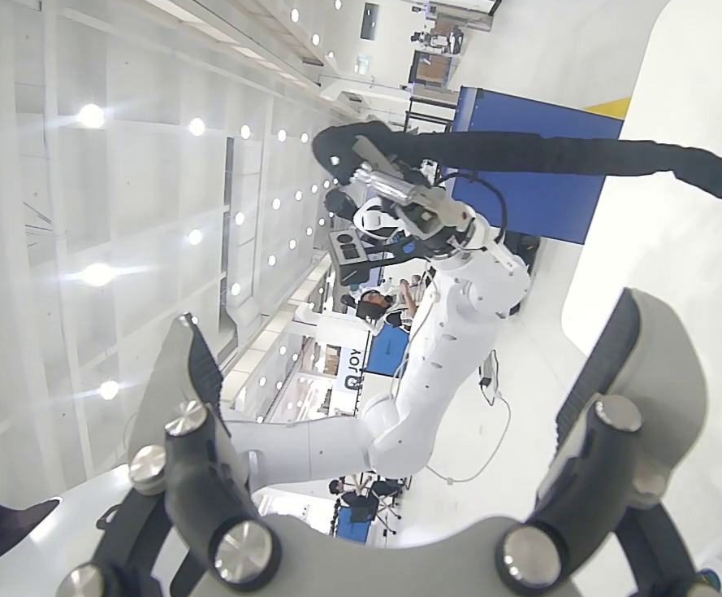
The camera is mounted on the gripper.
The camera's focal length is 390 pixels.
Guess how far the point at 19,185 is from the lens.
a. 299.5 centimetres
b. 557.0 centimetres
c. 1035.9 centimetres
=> a
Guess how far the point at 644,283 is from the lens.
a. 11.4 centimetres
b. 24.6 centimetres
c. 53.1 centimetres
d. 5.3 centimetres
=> c
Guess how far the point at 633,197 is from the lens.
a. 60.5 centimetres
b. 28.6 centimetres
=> a
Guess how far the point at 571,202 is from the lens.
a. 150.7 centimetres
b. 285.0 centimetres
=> a
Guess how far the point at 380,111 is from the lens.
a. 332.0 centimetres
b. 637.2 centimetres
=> b
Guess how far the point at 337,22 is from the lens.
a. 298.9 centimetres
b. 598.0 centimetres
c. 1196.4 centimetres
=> b
